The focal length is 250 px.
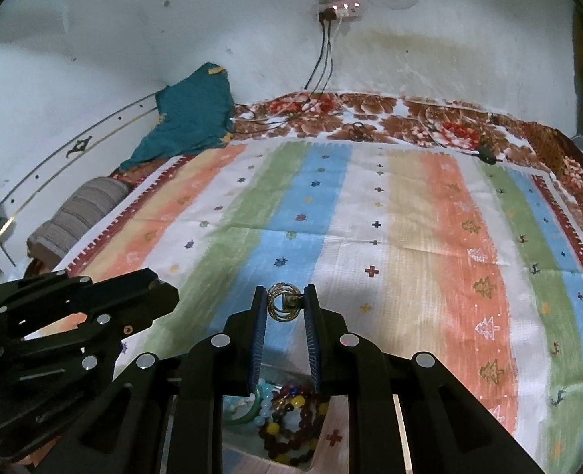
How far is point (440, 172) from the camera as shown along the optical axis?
1.699 ft

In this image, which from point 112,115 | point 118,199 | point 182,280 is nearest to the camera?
point 182,280

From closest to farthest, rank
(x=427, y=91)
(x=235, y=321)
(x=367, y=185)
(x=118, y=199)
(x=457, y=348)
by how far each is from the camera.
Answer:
(x=235, y=321), (x=457, y=348), (x=367, y=185), (x=118, y=199), (x=427, y=91)

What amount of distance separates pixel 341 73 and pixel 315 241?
780 mm

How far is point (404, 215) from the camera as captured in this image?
42.2 centimetres

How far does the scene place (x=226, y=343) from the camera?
0.248ft

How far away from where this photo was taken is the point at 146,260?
1.404 feet

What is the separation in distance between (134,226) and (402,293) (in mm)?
597

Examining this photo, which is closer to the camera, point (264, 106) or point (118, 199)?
point (118, 199)

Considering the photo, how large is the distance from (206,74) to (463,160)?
109.6 centimetres

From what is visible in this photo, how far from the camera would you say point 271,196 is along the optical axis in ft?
1.731

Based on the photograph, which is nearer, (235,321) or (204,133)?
(235,321)

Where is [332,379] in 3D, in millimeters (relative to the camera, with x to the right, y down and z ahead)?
(13, 43, 65)

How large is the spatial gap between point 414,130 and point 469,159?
0.210 meters

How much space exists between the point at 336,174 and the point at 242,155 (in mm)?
307

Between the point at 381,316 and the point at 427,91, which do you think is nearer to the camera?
the point at 381,316

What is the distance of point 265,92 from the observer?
96.1 centimetres

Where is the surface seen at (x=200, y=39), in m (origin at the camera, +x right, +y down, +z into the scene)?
(-0.429, -0.931, 0.825)

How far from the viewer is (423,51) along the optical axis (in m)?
0.620

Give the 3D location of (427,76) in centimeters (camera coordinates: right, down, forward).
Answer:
(52.1, -60.8, 68.5)

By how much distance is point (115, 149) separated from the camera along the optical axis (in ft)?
2.799

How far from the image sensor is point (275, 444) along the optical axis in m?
0.189

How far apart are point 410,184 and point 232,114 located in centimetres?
80.2
